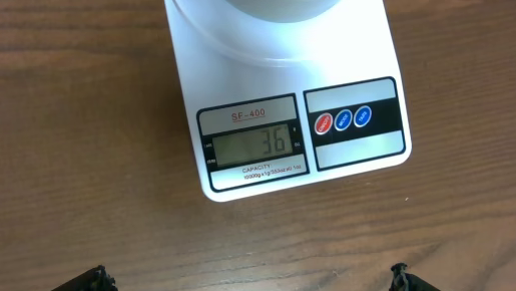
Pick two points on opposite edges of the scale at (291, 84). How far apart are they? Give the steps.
Real span ~ 15.0 cm
Edges: (185, 100), (396, 59)
Apparent span = sqrt((396 - 185)**2 + (100 - 59)**2) = 215 px
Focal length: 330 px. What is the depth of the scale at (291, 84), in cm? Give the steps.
Depth = focal length * real span / apparent span = 330 * 15.0 / 215 = 23.0 cm
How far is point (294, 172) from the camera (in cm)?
22.1
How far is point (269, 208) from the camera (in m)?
0.232
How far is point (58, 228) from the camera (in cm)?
21.6
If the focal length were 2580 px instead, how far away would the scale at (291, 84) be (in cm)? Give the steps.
Depth = focal length * real span / apparent span = 2580 * 15.0 / 215 = 180.0 cm
